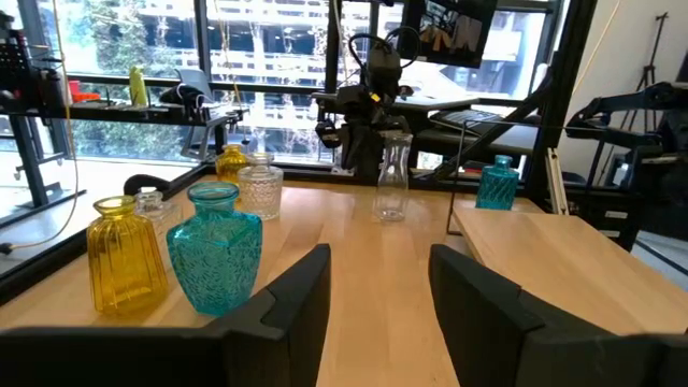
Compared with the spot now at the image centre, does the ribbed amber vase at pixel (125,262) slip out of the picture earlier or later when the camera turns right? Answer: earlier
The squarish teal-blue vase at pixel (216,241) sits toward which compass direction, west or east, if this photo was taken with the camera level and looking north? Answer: west
